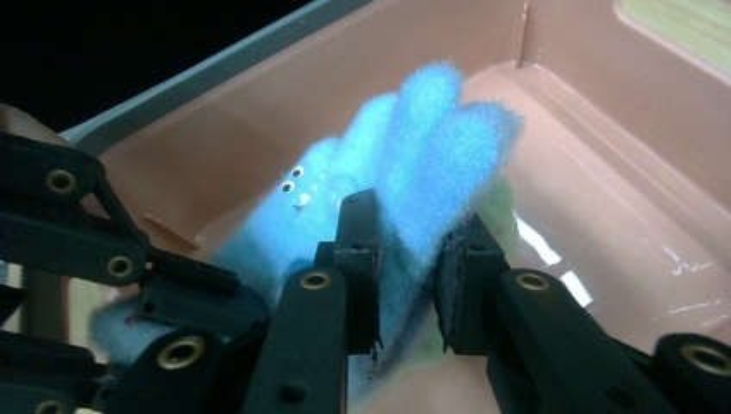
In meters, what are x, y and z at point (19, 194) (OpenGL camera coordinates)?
(-0.076, 0.003, -0.082)

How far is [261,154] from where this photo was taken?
210 millimetres

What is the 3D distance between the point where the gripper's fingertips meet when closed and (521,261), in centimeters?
9.5

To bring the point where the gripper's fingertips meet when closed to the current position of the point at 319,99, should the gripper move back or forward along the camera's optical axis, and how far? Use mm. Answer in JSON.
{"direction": "forward", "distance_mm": 88}

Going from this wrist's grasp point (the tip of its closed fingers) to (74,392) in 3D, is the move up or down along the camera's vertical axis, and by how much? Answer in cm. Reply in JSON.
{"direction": "down", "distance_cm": 3.9}

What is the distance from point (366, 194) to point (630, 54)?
157mm

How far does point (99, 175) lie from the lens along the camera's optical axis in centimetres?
9.0

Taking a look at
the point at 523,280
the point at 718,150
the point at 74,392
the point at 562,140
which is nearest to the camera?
the point at 523,280

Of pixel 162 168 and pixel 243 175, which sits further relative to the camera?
pixel 243 175

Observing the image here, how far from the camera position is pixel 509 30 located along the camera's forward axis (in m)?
0.215

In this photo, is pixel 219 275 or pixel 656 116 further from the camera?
pixel 656 116

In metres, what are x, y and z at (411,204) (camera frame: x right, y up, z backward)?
(0.010, 0.000, -0.083)

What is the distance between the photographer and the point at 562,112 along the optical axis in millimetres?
208

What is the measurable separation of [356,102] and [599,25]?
0.125 m

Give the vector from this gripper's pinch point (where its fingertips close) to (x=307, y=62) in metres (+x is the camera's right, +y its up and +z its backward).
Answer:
(-0.037, 0.077, -0.071)

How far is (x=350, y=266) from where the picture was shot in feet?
0.237

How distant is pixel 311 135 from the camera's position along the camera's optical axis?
216mm

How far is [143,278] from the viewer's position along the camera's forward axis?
0.097m

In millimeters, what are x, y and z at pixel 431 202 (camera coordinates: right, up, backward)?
(14, 1, -78)

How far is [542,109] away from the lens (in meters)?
0.213

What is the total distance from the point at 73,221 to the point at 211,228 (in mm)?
142

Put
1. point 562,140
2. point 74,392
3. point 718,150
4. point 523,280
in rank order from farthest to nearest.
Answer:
1. point 562,140
2. point 718,150
3. point 74,392
4. point 523,280

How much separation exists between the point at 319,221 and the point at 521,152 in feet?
0.467

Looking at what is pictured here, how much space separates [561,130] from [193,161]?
0.647 ft

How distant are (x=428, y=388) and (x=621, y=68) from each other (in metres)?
0.175

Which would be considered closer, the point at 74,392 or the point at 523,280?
the point at 523,280

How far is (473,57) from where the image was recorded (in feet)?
0.738
